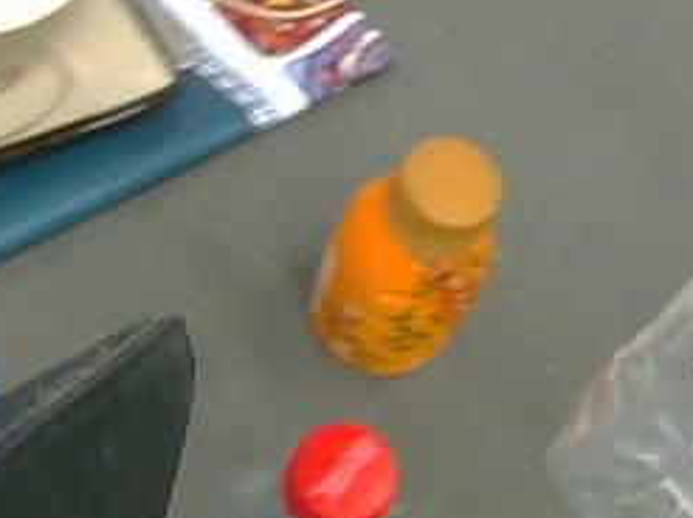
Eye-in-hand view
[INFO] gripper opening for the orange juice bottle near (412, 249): 0.061 m
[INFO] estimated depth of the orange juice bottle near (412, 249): 0.411 m
